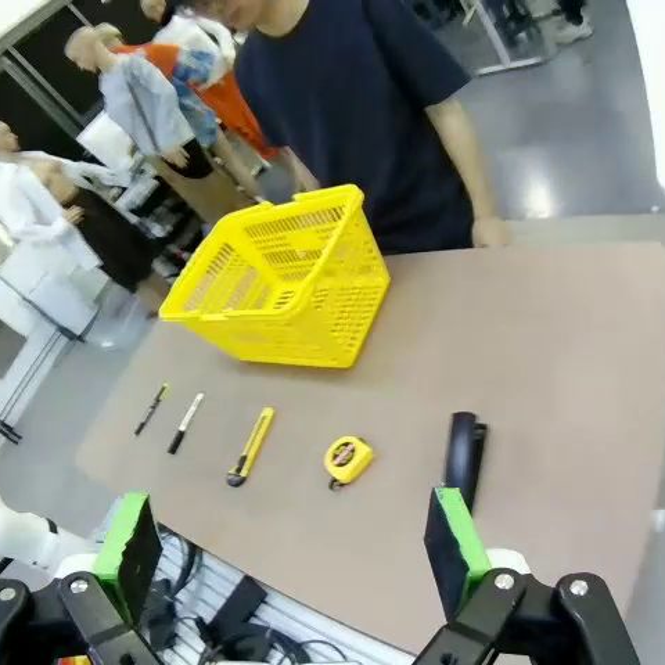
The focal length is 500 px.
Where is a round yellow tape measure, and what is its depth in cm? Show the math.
Pixel: (347, 457)
Edge pixels: (332, 474), (364, 441)
Size in pixels = sqrt((364 - 332)**2 + (474 - 441)**2) = 46 px
Real size ~ 6.2 cm
Depth = focal length * real size / size in pixels = 500 * 6.2 / 46 = 67.4 cm
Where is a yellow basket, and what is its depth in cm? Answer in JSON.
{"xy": [288, 259], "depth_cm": 97.1}
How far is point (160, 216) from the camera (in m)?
3.29
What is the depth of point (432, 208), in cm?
93.9
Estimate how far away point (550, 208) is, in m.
1.96
